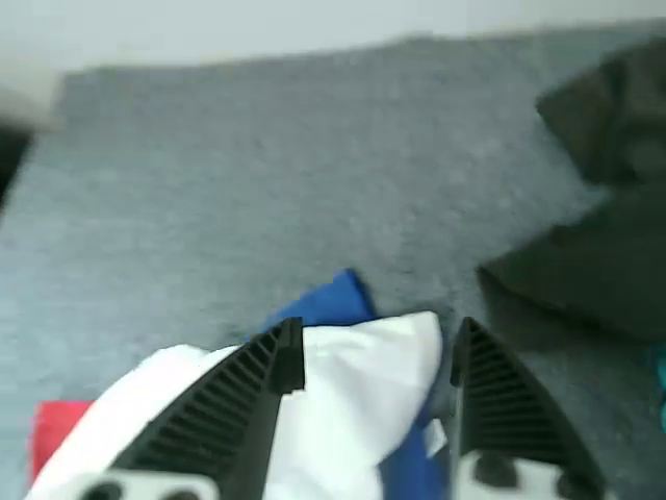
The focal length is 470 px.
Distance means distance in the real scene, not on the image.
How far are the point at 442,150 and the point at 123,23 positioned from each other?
1.087 feet

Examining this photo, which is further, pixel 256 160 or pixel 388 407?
pixel 256 160

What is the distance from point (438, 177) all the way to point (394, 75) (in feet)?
0.37

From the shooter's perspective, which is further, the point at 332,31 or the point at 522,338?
the point at 332,31

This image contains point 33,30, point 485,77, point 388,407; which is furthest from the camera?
point 33,30

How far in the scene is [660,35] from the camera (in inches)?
14.54

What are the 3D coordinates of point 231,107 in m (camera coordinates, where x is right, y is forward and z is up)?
(-0.094, 0.441, 0.134)

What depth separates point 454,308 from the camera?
0.32 meters

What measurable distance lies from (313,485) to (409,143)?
10.12 inches

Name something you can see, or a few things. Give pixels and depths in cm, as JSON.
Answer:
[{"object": "white shirt", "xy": [342, 401], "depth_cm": 26.8}, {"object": "red shirt", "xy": [52, 431], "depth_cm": 34.5}, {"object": "blue shirt", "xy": [327, 303], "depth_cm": 32.7}]

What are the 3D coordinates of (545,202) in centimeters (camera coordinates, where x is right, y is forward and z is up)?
(15.1, 33.2, 3.4)

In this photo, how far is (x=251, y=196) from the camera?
1.289 feet

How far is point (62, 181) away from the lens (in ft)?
1.48

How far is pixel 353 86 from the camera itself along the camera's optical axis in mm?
416

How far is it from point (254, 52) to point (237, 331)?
0.28 meters

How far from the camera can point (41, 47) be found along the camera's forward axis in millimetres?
496

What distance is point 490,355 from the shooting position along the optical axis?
112mm

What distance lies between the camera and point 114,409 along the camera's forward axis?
32.0 centimetres
